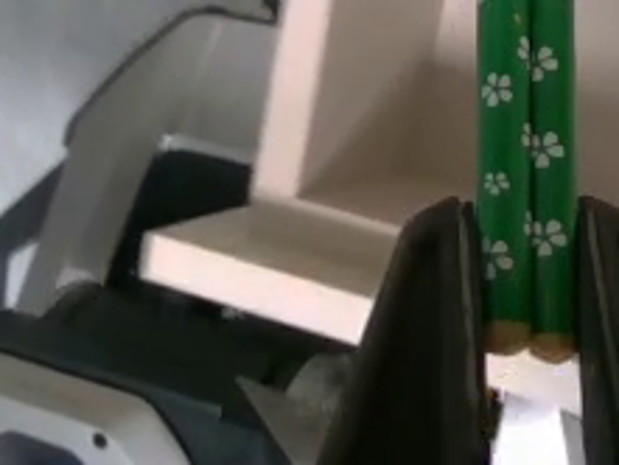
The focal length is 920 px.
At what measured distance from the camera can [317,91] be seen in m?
0.35

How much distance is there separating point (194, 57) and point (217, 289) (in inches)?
14.57

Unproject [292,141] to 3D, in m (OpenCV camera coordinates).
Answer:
(-0.005, -0.034, 0.350)

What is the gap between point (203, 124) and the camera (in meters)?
0.66

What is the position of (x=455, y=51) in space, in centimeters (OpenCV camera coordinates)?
(7.3, -8.9, 45.0)

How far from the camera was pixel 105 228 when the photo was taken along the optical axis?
2.241 ft

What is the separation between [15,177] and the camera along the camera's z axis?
1.02m

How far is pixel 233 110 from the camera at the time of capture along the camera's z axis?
25.82 inches

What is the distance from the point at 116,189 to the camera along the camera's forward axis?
67.8 centimetres

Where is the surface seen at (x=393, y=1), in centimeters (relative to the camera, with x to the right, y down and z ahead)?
(3.7, -10.0, 39.6)

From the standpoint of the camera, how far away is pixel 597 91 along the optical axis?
0.43m

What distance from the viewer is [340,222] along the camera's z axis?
0.34 meters

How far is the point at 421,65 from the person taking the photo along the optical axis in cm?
44.5
